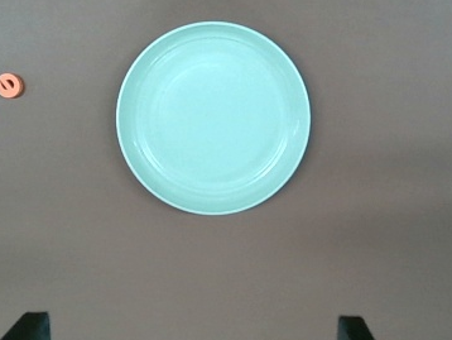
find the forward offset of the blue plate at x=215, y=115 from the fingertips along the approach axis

36.6 centimeters

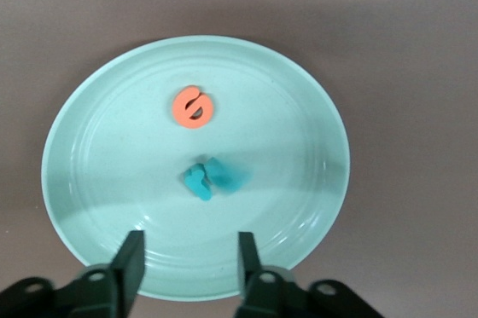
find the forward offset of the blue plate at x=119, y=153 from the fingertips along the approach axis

6.3 centimeters

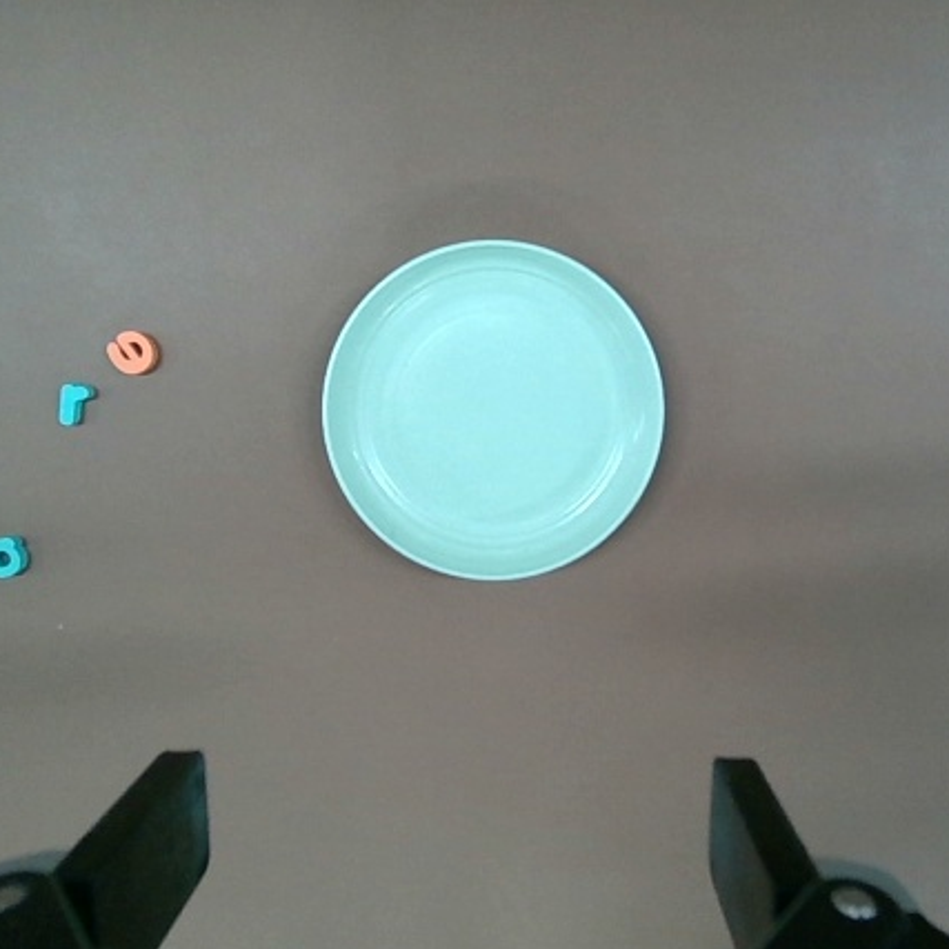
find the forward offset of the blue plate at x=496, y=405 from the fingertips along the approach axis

36.6 centimeters

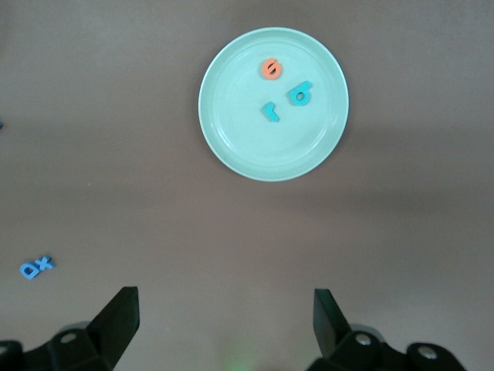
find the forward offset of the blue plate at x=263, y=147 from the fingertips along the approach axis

28.2 centimeters

